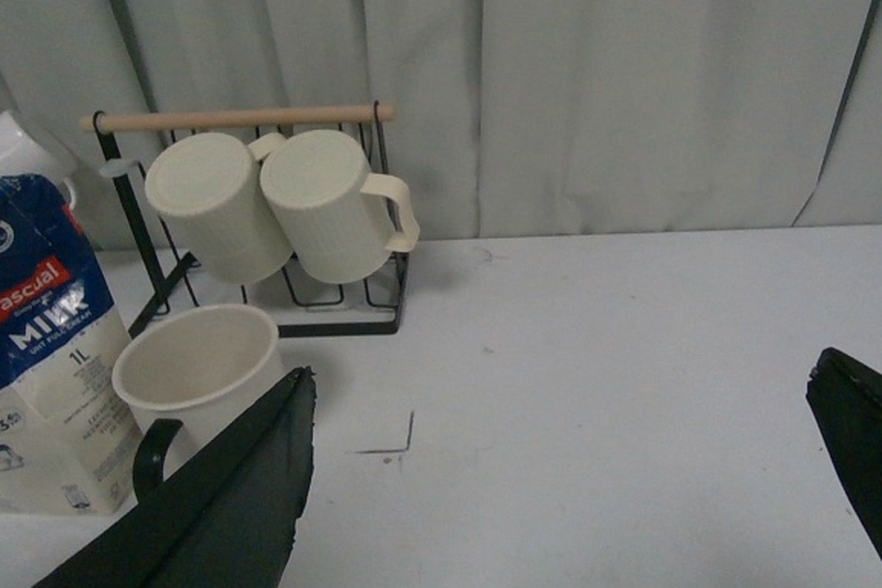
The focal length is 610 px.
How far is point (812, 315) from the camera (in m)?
0.528
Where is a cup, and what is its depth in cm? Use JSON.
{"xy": [324, 193], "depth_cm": 41.4}
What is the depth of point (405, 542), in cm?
35.2
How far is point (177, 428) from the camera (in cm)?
32.9
